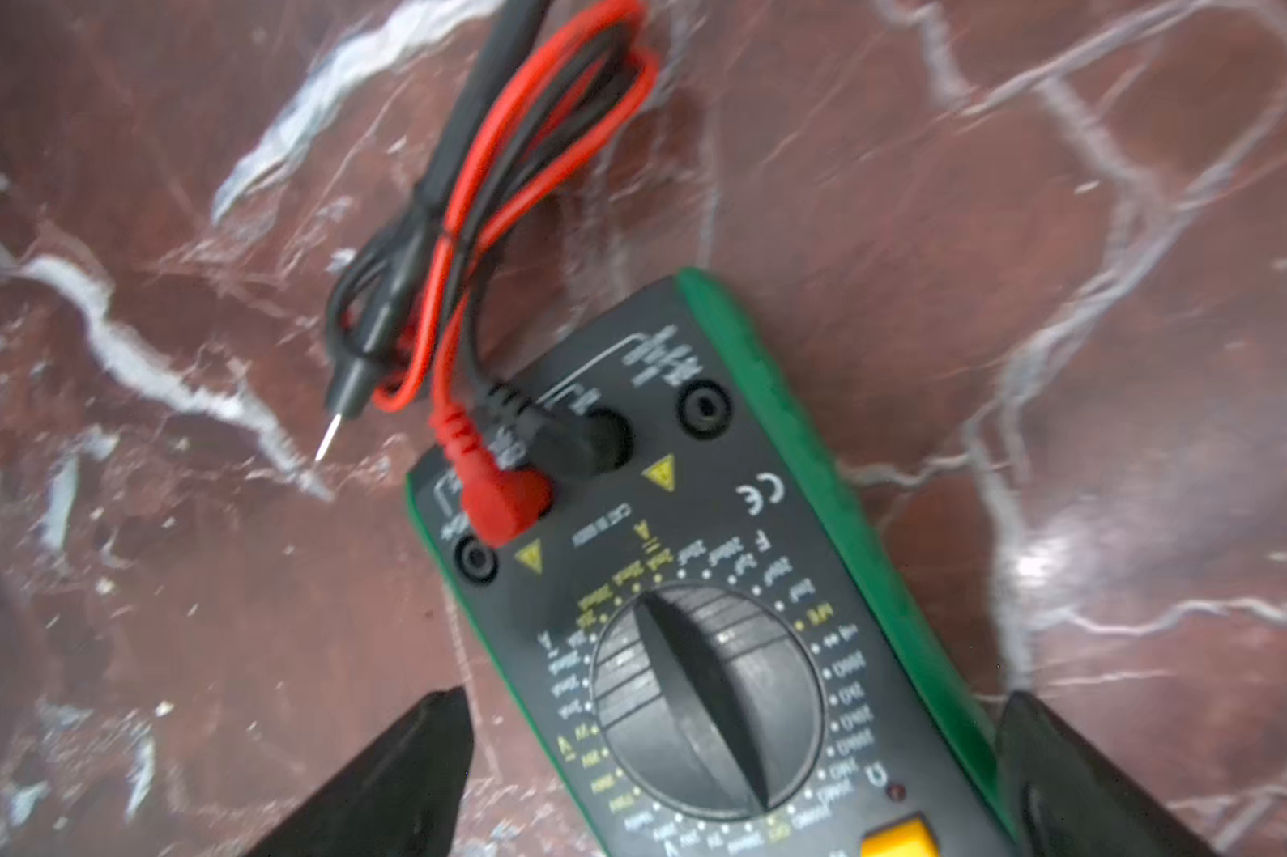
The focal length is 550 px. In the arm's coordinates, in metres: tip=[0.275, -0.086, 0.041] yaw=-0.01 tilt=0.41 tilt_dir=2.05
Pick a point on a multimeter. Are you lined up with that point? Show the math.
Multimeter: pixel (718, 602)
Spot straight below the gripper: (728, 714)
Error right in the image ≈ -0.002 m
Error up in the image ≈ 0.019 m
Image right, in the arm's axes = (cos(yaw), sin(yaw)) = (cos(-0.01), sin(-0.01)) = (1.000, -0.010)
Image up, in the arm's axes = (-sin(yaw), cos(yaw)) = (0.010, 1.000)
Move = error right × image right + error up × image up = -0.002 × (1.000, -0.010) + 0.019 × (0.010, 1.000) = (-0.002, 0.019) m
Target = tip + move = (0.275, -0.086) + (-0.002, 0.019) = (0.273, -0.067) m
Distance to move = √((-0.002)² + 0.019²) = 0.019 m
Lined up (within 0.02 m)? 0.019 < 0.02, so yes
